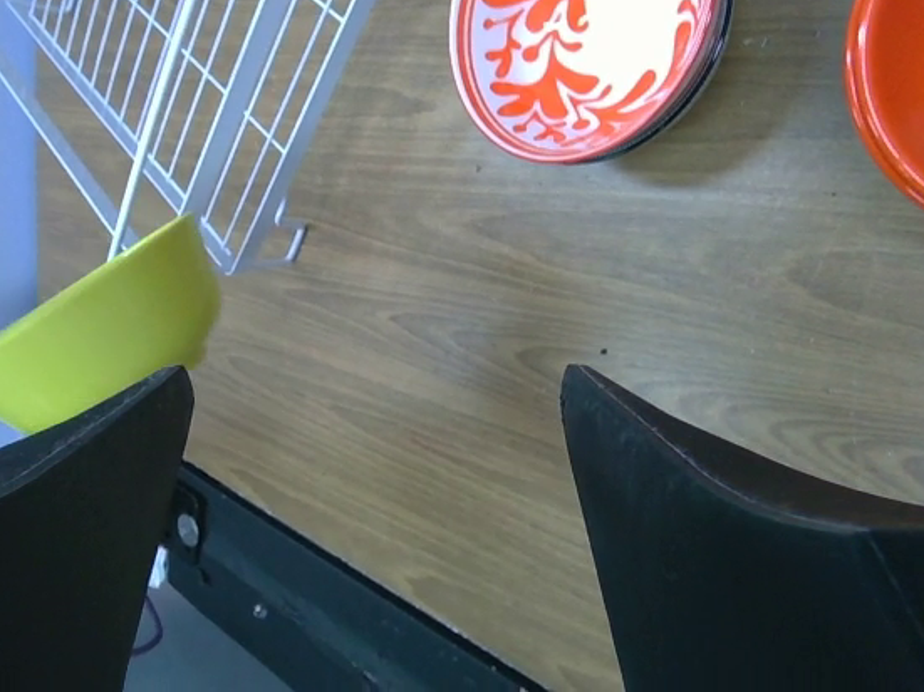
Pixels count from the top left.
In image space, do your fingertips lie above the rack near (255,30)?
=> No
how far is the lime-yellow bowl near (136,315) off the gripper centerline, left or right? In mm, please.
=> 85 mm left
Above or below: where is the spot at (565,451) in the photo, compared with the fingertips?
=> Below
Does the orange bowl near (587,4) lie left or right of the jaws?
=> Right
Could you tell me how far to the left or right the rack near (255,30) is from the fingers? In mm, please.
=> 60 mm left
